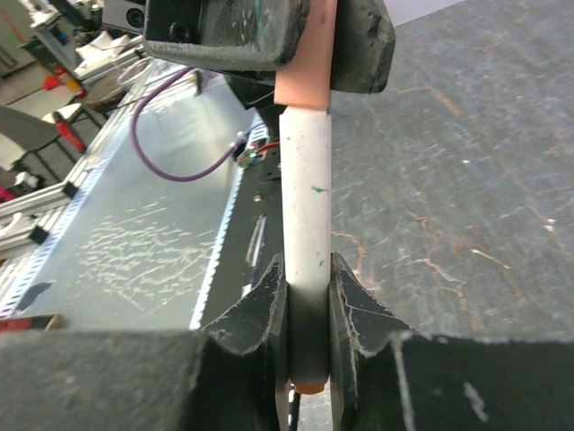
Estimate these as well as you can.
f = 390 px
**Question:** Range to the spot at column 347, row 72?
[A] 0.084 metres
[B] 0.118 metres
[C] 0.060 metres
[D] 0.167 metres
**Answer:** A

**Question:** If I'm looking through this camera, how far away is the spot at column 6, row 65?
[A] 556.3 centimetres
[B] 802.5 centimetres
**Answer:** A

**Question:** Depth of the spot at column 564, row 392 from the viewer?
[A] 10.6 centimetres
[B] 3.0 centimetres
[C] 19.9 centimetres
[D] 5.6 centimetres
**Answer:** B

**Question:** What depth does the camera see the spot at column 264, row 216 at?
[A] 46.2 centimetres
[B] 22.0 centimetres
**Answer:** A

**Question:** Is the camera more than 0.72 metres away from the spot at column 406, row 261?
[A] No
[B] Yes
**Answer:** A

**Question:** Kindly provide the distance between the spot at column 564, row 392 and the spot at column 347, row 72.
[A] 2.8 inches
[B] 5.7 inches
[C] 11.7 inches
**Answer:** A

